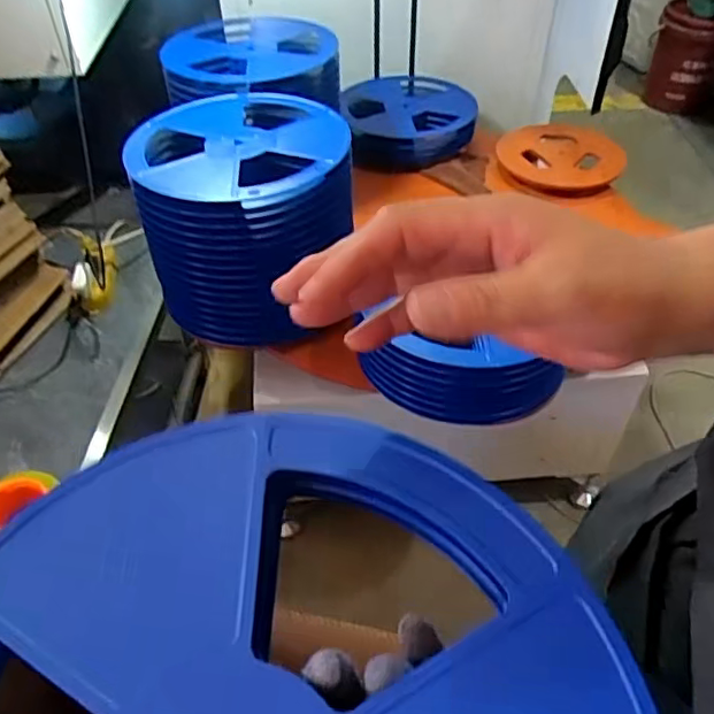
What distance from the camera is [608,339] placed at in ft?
0.782

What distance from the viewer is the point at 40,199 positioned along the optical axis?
2.159 m

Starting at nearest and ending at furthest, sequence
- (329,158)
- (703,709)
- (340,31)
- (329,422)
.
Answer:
(703,709), (329,422), (329,158), (340,31)

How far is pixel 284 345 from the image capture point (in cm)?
103.4

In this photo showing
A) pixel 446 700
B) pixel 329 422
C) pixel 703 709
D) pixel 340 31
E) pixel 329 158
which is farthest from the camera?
pixel 340 31

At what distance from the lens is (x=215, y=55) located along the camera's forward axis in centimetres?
118.7

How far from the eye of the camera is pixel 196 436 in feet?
1.065

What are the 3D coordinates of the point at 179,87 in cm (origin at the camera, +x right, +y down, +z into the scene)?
(-31.6, -48.0, 116.6)

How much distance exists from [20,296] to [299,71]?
2.107 feet

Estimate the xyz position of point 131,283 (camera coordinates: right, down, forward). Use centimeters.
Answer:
(-44.7, -14.6, 129.1)

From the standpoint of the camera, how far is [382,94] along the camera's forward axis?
5.023 feet

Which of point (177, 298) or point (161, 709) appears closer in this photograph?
point (161, 709)

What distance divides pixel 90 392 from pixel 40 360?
129 millimetres

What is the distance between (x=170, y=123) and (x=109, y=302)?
382mm

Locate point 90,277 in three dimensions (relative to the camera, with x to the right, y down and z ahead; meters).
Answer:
(-0.484, -0.144, 1.182)

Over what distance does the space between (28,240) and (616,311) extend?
1195 mm

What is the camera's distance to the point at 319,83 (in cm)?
119.3

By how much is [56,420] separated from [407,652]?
0.904 m

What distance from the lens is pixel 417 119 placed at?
145.2 centimetres

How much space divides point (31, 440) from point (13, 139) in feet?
4.849

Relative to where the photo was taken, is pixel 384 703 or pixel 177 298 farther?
pixel 177 298

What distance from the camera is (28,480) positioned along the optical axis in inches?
35.34

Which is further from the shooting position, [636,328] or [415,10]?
[415,10]
